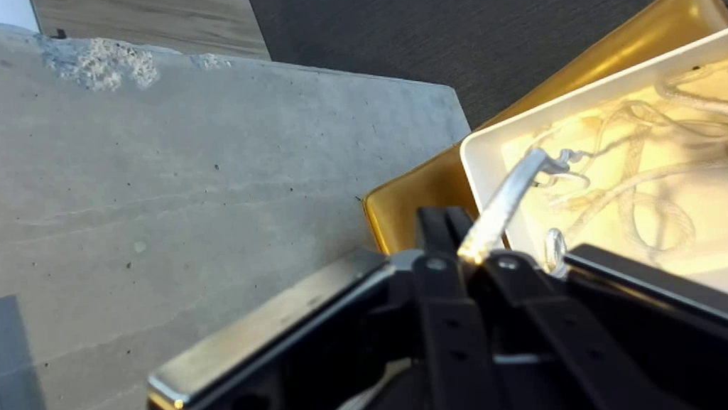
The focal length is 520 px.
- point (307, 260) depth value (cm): 83.5
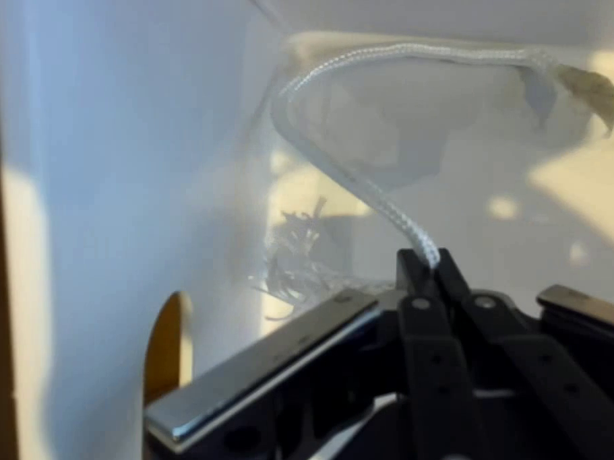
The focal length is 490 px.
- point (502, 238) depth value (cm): 22.1
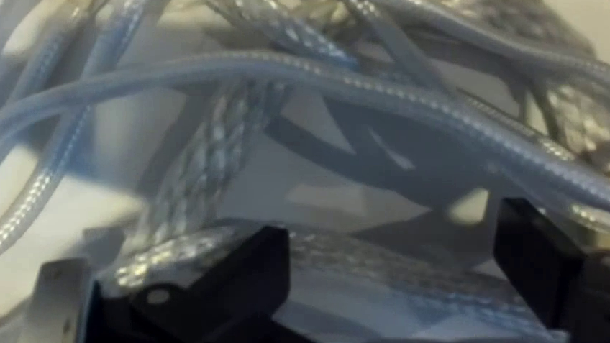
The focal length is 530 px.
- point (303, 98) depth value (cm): 17.7
